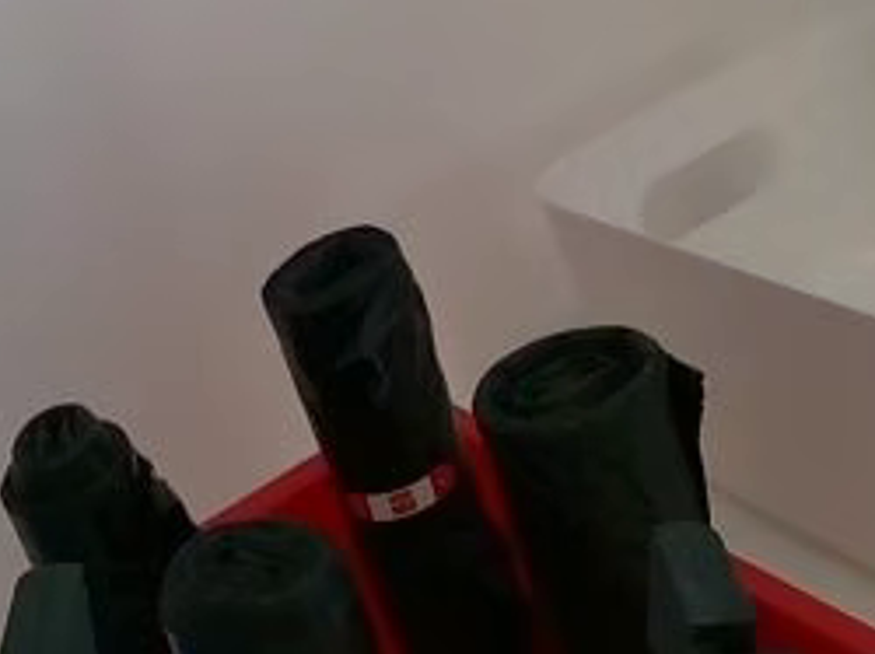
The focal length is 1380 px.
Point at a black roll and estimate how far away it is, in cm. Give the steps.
Pixel: (351, 316)
Opposite edges: (340, 490), (457, 444)
Size in pixels = √((457 − 340)² + (490 − 444)²) = 126 px
Physical size ≈ 3.8 cm
Distance from the camera = focal length × physical size / size in pixels = 1380 × 3.8 / 126 = 41.6 cm
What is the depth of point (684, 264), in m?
0.46
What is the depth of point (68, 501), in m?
0.35
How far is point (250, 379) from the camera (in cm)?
57.8
